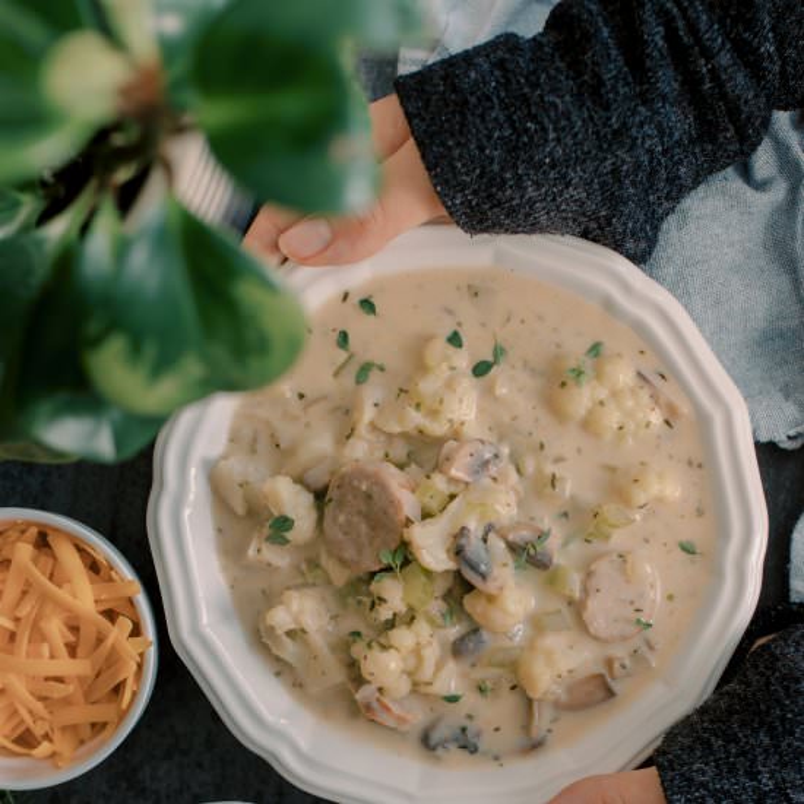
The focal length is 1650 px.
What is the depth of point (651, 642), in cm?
62.4
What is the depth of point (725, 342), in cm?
67.3
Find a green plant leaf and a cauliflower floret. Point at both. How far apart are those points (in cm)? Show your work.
Green plant leaf: pixel (180, 313), depth ≈ 38.4 cm
Cauliflower floret: pixel (456, 516), depth ≈ 59.9 cm
Gap in the image plane ≈ 9.5 cm
Depth gap = 59.9 − 38.4 = 21.5 cm
Distance = √(gap in the image plane² + depth gap²) = √(9.5² + 21.5²) = 23.5 cm
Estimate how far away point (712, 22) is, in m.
0.615
